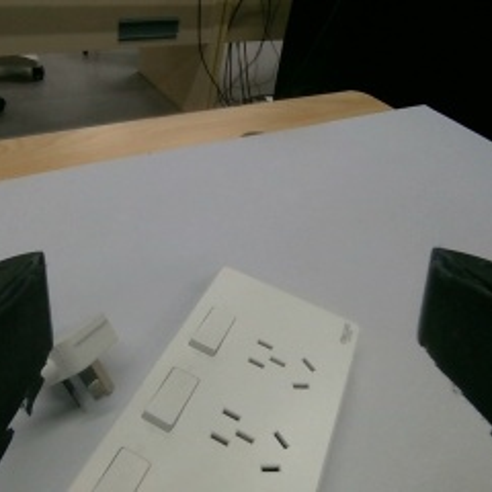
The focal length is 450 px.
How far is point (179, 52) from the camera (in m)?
1.718
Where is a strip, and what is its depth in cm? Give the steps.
Pixel: (234, 400)
Opposite edges: (147, 378), (325, 456)
Span in the image = √((325 - 147)² + (456 - 378)²) = 194 px
Real span ≈ 8.4 cm
Distance = focal length · real span / span in the image = 450 · 8.4 / 194 = 19.5 cm
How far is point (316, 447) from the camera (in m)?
0.190
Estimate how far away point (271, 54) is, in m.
1.704
